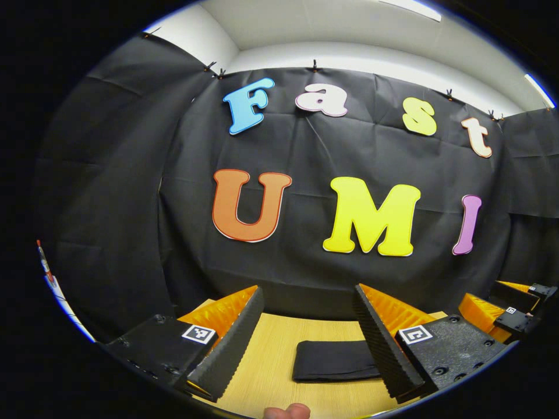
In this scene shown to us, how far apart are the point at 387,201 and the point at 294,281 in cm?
46.7

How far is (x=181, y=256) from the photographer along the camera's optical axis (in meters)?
0.732

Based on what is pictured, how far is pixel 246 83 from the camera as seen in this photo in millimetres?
781

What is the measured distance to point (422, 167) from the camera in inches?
21.90

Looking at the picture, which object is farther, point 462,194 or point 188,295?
point 188,295

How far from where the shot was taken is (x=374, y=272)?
0.557m

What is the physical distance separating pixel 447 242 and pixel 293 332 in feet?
2.326

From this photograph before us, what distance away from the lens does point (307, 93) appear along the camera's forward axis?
68.9 centimetres

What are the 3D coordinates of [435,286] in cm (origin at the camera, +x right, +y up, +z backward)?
(62.3, -36.6, -50.3)

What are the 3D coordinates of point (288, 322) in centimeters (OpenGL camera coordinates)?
(1.3, -48.3, -58.9)

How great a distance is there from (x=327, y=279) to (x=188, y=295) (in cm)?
66.0

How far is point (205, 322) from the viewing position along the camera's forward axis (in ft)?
0.267

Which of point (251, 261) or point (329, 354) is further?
point (251, 261)

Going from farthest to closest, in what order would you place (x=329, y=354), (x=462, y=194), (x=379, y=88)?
(x=379, y=88) > (x=462, y=194) > (x=329, y=354)

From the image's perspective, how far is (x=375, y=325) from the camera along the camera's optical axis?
72mm

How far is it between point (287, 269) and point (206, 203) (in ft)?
1.415

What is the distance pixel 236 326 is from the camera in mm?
83

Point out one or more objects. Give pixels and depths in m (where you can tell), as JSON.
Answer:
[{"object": "dark jeans", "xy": [333, 361]}, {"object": "wooden table", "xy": [278, 344], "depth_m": 0.440}, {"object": "black cloth wall", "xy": [320, 174], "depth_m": 0.641}]
